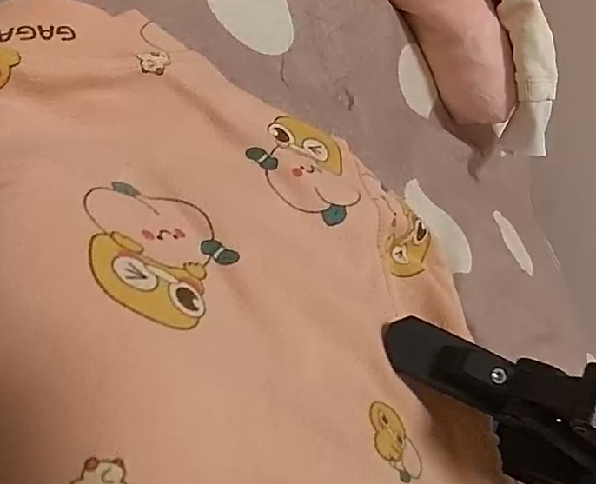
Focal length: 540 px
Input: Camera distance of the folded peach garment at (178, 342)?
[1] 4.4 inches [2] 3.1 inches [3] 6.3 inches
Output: [1] 4.4 inches
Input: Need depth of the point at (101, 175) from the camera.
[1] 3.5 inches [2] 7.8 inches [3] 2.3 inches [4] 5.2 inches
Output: [4] 5.2 inches
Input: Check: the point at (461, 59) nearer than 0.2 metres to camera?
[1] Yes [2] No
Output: [2] No
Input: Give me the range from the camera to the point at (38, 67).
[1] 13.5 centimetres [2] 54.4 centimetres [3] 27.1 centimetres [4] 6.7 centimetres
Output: [1] 13.5 centimetres
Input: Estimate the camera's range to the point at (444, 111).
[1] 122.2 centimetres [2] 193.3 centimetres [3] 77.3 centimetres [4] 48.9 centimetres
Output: [4] 48.9 centimetres
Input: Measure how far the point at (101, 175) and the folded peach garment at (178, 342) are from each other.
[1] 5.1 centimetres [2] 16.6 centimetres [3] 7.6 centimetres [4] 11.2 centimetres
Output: [1] 5.1 centimetres
